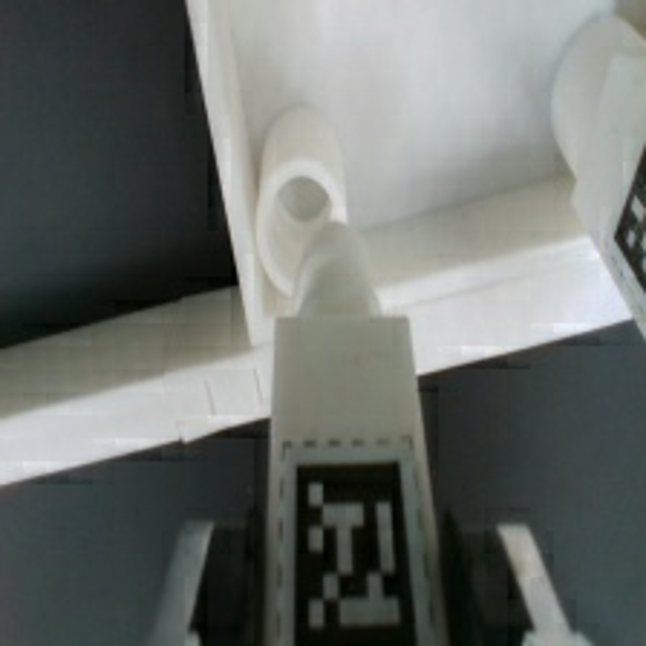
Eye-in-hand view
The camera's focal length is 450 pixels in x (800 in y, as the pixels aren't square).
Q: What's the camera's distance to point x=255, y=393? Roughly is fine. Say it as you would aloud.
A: Seven inches
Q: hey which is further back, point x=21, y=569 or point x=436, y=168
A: Point x=21, y=569
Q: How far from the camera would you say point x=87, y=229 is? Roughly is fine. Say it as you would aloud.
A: Eight inches
